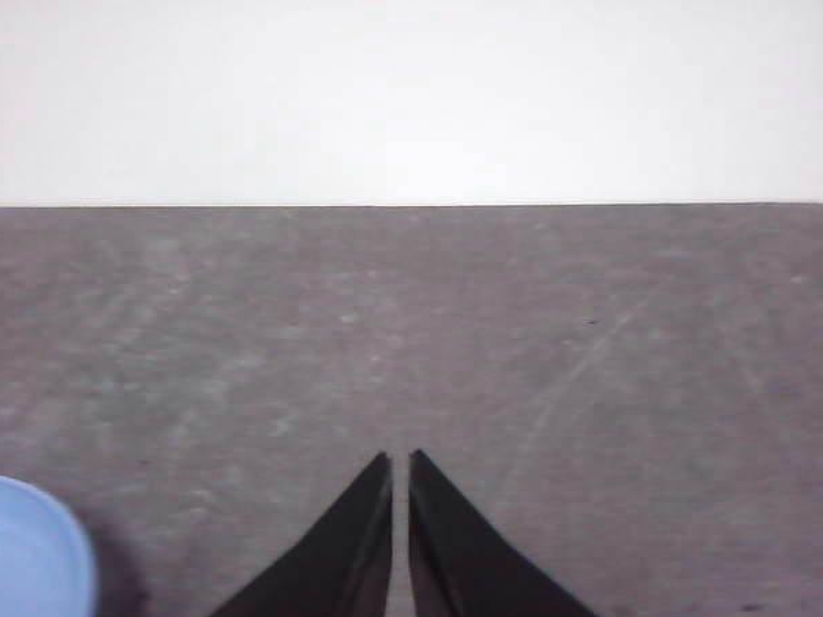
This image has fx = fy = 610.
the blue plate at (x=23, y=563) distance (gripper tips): 22.5 centimetres
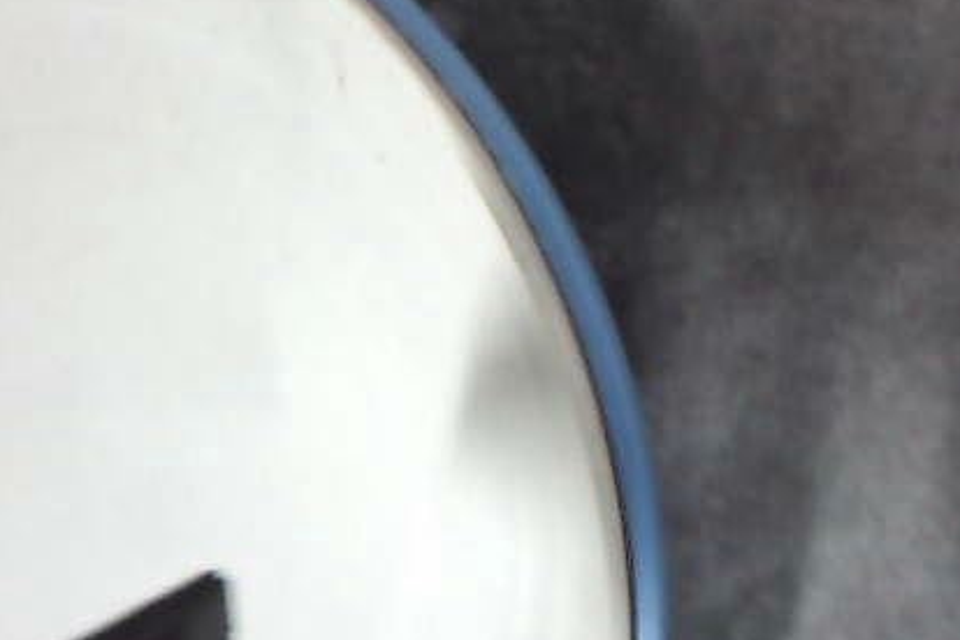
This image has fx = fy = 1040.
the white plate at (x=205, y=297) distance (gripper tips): 7.7 centimetres
